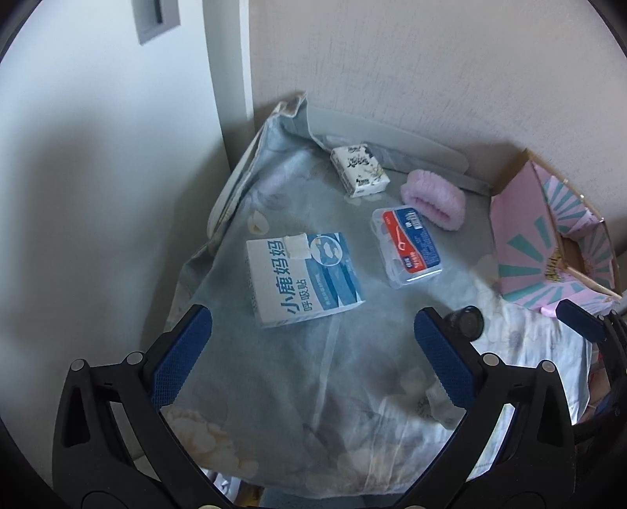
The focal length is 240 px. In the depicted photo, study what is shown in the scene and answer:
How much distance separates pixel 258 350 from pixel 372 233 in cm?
16.2

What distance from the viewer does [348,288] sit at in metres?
0.201

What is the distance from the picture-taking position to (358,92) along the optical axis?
0.252 m

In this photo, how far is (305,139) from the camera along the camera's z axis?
300 mm

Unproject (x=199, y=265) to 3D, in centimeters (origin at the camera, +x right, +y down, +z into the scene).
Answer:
(-10.8, 0.4, 21.5)

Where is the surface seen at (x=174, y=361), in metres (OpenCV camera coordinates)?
(-0.050, 0.037, 0.073)

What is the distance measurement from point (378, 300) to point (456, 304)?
95 millimetres

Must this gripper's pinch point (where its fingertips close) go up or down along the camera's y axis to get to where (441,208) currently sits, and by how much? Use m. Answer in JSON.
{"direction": "up", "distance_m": 0.096}

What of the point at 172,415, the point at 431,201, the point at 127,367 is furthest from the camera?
the point at 431,201

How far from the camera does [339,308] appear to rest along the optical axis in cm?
19.4

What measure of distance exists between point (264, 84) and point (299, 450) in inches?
16.31

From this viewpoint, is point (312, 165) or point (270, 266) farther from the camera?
point (312, 165)

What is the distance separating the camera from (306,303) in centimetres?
18.7

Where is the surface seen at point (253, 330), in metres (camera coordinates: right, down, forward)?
(-0.050, 0.060, 0.195)

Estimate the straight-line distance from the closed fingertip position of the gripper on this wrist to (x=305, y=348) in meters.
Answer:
0.075

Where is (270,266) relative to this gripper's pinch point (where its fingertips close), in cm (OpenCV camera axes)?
(-3.3, -3.0, 6.4)

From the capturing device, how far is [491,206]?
11.33 inches

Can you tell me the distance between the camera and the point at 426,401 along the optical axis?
18.0 centimetres

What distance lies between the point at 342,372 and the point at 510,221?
285 millimetres

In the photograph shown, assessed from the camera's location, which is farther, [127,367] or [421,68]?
[421,68]

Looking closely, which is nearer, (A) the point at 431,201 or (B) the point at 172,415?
(B) the point at 172,415

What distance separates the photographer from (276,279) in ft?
0.627

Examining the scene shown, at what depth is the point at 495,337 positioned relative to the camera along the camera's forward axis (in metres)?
0.212

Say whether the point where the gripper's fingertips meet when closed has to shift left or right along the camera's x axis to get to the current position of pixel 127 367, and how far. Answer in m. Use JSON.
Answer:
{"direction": "left", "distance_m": 0.064}

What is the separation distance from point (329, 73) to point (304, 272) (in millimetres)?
251

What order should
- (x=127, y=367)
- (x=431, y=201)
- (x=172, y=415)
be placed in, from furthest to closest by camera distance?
(x=431, y=201), (x=172, y=415), (x=127, y=367)

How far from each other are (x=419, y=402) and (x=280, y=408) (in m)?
0.126
